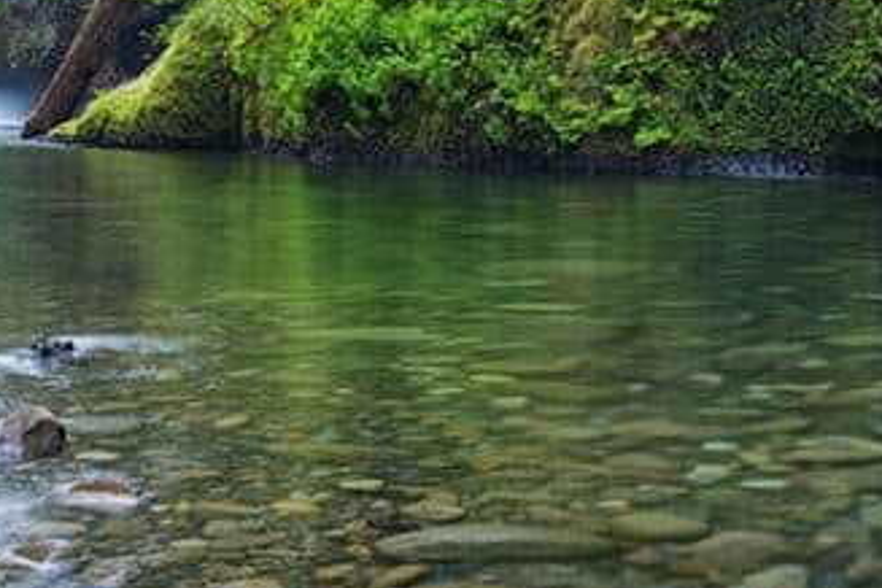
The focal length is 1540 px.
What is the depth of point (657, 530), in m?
3.037
